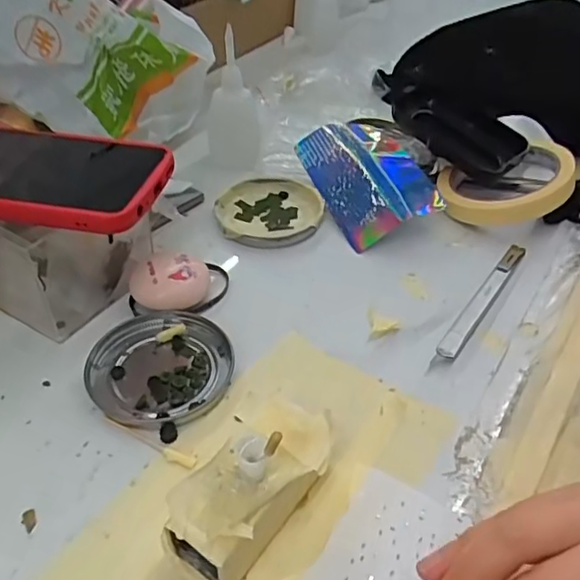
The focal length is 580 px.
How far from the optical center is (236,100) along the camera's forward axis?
0.47 m

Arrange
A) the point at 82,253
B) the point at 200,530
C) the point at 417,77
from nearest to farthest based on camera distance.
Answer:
the point at 200,530
the point at 82,253
the point at 417,77

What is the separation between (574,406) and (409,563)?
129mm

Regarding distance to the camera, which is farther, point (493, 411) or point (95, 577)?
point (493, 411)

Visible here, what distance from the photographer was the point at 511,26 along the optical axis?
579 mm

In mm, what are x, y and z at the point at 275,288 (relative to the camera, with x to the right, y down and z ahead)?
(-10, -1, 385)

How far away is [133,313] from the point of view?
36.0 centimetres

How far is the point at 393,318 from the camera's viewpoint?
0.36 meters

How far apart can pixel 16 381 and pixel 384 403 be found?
0.20 metres

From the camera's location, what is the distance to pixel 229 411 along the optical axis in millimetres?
307

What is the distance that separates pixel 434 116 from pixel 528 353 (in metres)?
0.23

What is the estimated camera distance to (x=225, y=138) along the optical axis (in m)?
0.49

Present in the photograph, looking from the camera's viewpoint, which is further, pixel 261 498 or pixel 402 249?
pixel 402 249

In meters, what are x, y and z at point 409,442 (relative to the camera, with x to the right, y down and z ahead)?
(0.061, 0.078, 0.300)

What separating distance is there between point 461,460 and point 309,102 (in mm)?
408

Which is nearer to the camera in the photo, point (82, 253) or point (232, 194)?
point (82, 253)

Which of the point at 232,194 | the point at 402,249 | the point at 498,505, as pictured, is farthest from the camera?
the point at 232,194

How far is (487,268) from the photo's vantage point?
1.324 feet

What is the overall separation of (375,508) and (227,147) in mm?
328

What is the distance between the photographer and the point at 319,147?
472mm

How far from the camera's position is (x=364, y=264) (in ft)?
1.33

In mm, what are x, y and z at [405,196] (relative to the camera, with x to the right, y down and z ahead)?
(84, -68, 423)

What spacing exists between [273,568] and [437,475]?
3.60 inches
